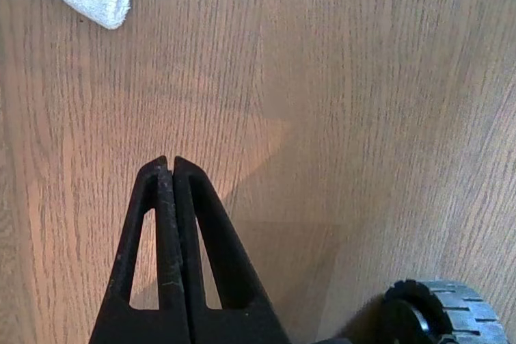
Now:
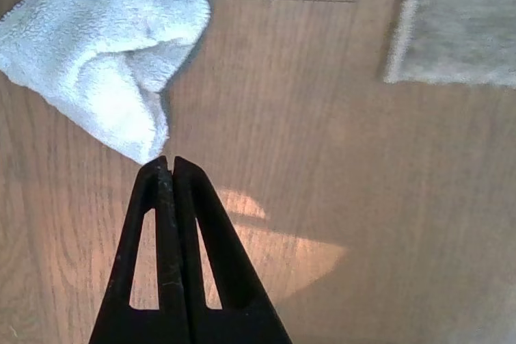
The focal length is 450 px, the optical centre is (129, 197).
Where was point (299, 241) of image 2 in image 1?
[248, 118]
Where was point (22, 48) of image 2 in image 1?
out of view
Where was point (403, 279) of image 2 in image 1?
[341, 154]
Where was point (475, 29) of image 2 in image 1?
out of view
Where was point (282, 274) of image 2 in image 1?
[236, 154]
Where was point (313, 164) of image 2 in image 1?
[254, 38]
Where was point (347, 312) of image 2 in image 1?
[297, 194]
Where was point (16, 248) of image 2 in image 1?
out of view
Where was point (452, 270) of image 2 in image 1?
[380, 142]
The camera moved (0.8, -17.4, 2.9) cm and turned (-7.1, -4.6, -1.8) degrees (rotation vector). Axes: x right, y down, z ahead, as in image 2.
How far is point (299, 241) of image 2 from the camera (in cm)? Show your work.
Match in image 1: (248, 118)
Lens distortion: small
With the camera's turn undone = (248, 118) rotated by (7.1, 4.6, 1.8) degrees = (295, 61)
Parallax in y = 61 - 241 = -180 px
Pixels from centre = 61 - 197 = -136 px
Depth = (focal length × move down - pixels from centre × move ahead) / parallax = (450 × (-17.4) - (-136) × 2.9) / (-180) = (-7830 - (-394.4)) / (-180) = -7435.6 / (-180) = 41.3 cm
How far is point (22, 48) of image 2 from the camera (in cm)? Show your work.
Match in image 1: out of view, so can't triangulate
Estimated depth ≈ 27.9 cm
